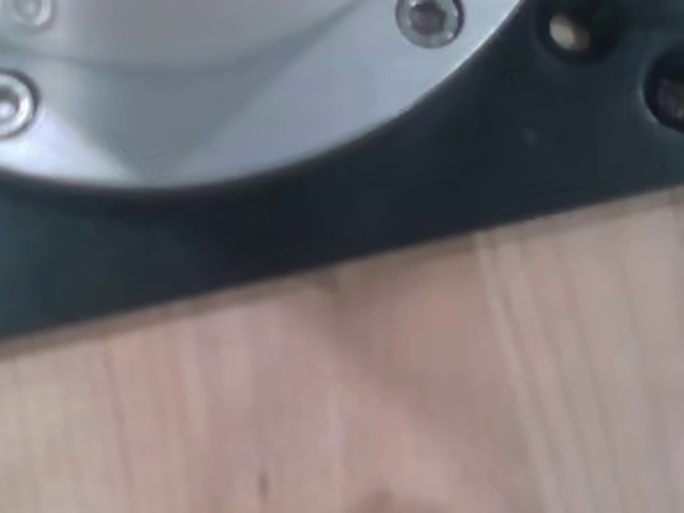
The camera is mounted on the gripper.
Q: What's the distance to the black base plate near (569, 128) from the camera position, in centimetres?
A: 19.5 centimetres
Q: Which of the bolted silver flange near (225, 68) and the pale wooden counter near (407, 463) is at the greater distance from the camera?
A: the pale wooden counter
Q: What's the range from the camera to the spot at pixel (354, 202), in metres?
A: 0.170 metres
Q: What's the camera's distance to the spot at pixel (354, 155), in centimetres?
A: 17.1 centimetres
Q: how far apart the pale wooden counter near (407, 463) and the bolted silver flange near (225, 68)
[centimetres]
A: 7.3 centimetres
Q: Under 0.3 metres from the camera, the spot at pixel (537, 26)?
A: yes
